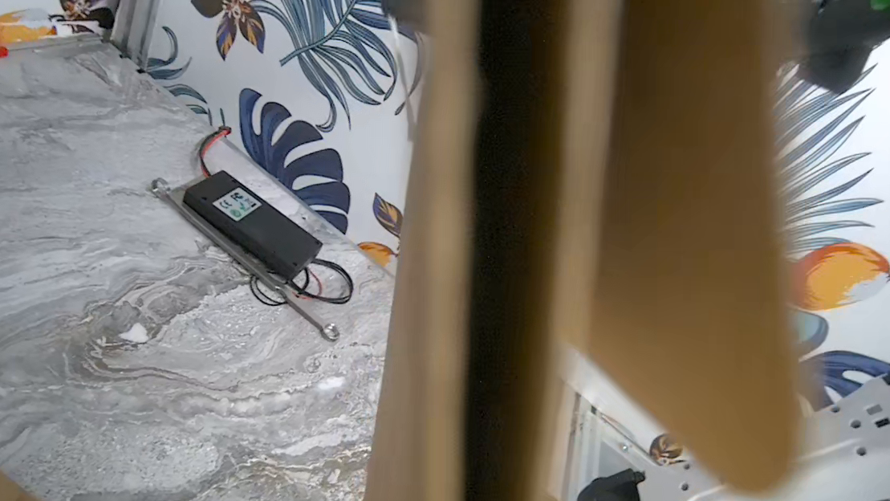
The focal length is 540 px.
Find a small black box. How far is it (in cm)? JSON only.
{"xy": [219, 197], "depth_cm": 58.9}
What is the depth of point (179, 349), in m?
0.474
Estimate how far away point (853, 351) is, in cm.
62.3
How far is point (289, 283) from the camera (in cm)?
59.8
